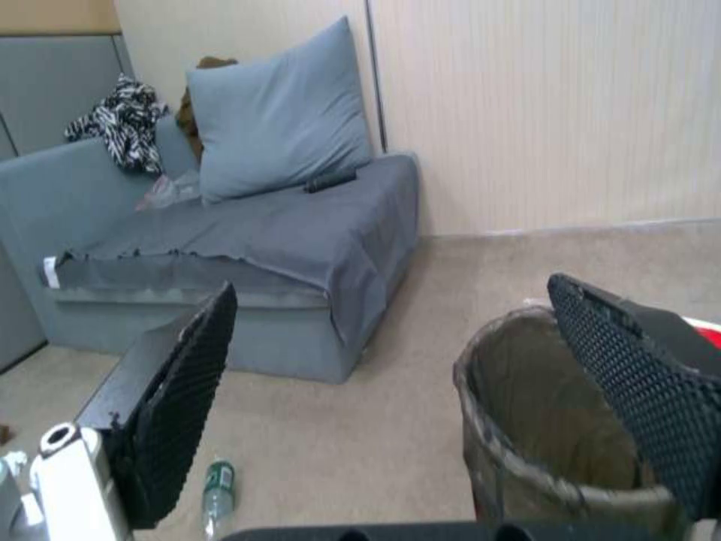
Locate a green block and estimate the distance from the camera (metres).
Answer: Green block not found.
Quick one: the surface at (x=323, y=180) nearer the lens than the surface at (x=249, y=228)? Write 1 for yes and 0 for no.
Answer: 0
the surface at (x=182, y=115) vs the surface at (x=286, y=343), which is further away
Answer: The surface at (x=182, y=115).
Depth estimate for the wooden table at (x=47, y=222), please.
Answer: Not in this picture.
